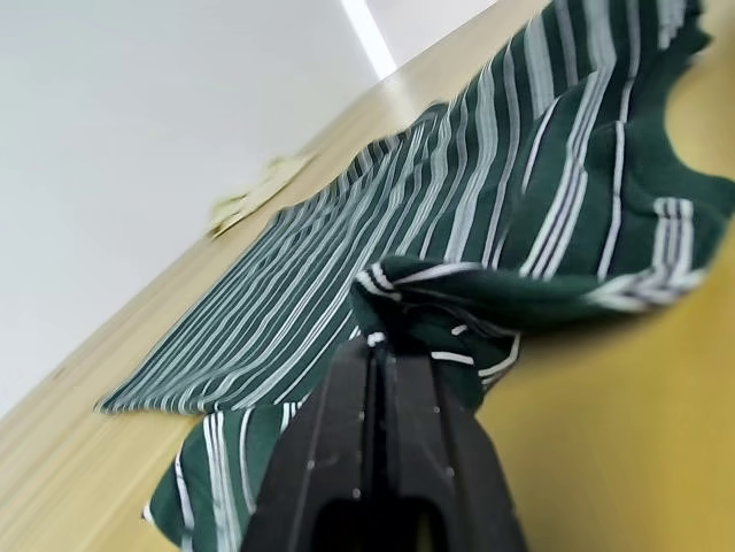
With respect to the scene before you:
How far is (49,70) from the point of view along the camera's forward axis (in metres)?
0.495

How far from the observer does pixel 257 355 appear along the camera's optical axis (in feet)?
0.717

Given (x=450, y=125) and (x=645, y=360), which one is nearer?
(x=645, y=360)

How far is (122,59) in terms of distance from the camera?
560 millimetres

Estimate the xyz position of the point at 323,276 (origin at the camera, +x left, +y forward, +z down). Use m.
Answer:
(0.035, 0.244, -0.015)

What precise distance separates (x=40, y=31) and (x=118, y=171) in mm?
209

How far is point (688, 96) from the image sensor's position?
157mm

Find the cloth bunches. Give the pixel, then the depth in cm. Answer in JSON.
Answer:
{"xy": [438, 303], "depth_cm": 10.1}

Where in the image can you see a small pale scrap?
(257, 190)

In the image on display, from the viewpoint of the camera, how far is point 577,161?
0.161m

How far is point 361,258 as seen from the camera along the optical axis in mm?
230

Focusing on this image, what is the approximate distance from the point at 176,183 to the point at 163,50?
22.6cm

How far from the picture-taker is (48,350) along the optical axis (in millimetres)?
507

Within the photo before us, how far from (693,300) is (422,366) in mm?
80

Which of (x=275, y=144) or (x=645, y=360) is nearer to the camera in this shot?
(x=645, y=360)

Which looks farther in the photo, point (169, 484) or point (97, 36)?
point (97, 36)

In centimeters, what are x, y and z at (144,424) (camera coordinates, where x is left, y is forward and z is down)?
(15.5, 23.6, 8.6)

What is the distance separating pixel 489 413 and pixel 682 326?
2.20 inches

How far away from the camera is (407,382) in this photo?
70 millimetres
